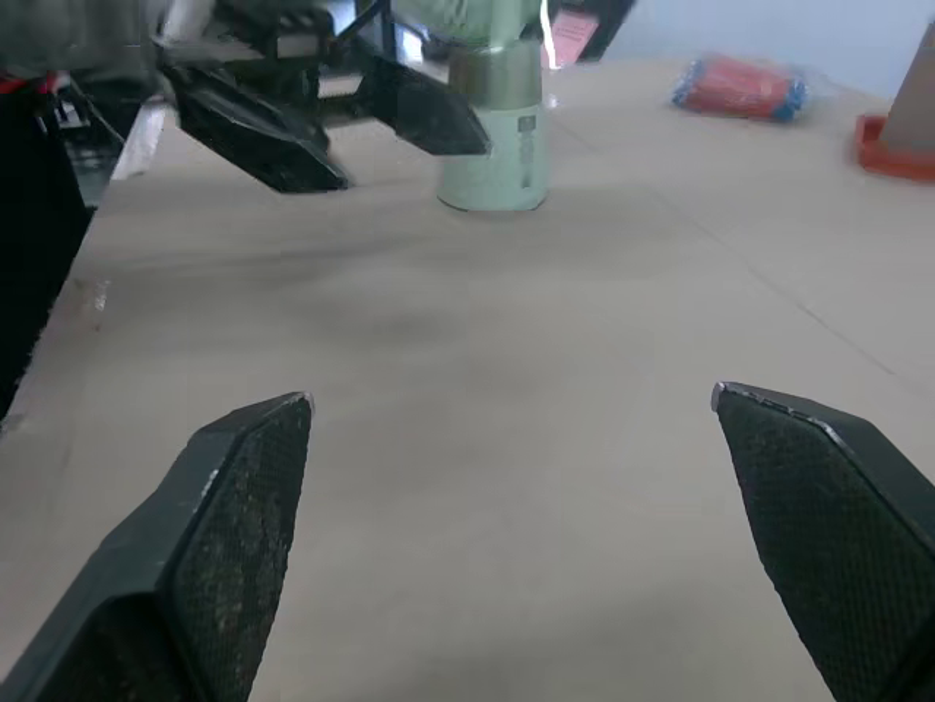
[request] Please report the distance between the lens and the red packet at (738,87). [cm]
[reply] 52.1 cm
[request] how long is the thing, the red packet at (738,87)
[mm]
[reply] 118 mm
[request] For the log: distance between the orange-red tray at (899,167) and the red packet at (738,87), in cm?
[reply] 16.7 cm
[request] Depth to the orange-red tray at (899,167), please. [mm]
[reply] 418 mm
